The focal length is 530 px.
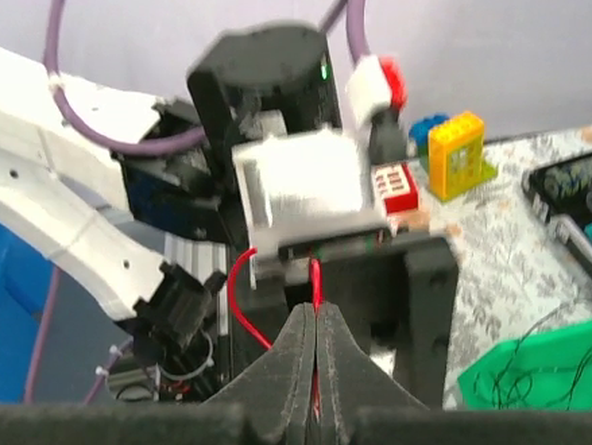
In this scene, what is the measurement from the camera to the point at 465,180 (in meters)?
0.707

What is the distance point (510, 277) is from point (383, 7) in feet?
1.242

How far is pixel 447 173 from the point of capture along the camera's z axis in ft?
2.230

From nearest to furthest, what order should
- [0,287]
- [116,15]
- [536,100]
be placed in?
[0,287] → [116,15] → [536,100]

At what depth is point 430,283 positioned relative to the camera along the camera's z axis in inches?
8.29

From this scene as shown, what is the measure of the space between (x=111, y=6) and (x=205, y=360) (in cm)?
44.3

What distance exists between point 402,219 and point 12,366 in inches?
20.32

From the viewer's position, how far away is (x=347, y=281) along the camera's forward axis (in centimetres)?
22.2

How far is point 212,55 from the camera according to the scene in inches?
10.29

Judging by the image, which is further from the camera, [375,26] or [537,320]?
[375,26]

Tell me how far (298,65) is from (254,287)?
0.101 m

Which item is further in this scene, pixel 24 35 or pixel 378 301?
pixel 24 35

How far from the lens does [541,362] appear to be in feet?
1.621

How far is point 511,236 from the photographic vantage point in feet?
2.157

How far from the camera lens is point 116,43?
70.0 cm

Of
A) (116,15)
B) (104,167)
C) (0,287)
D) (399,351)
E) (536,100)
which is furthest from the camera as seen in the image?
(536,100)

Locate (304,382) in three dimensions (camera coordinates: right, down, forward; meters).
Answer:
(0.001, 0.027, 0.088)

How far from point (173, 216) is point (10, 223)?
0.211m

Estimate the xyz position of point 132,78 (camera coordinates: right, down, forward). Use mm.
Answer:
(-220, -194, 737)

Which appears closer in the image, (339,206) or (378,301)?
(339,206)

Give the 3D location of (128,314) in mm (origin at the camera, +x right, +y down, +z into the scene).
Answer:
(-157, 88, 504)

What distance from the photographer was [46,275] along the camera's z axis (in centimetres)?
73.1

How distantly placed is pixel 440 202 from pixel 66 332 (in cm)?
52.4
